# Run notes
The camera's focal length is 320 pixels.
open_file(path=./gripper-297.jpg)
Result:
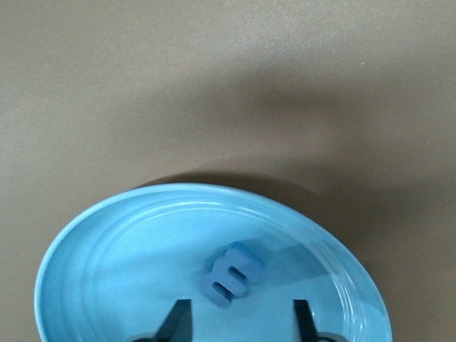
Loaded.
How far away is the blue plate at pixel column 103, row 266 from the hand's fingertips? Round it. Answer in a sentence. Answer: I'd put it at 8 cm.
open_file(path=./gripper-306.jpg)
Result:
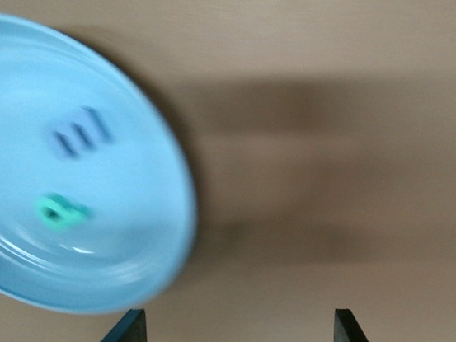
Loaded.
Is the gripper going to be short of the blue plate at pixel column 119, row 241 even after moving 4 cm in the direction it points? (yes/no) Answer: Yes.
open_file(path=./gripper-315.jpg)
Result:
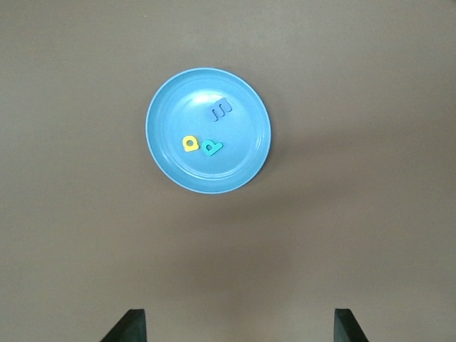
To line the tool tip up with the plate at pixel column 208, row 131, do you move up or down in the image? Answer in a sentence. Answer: Nudge it up.
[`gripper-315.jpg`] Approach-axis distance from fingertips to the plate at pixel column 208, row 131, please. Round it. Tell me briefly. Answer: 37 cm in the pointing direction.
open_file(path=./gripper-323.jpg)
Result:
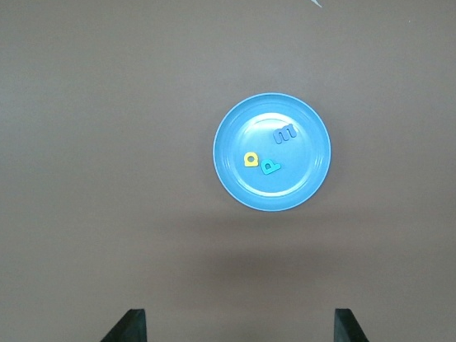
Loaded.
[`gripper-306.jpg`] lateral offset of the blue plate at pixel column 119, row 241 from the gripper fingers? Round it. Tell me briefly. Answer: Best guess: 9 cm left.
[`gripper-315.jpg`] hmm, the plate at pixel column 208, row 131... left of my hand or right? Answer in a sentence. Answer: I'd say left.
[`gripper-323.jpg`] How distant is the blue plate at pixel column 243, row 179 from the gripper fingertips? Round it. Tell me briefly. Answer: Close to 41 cm.
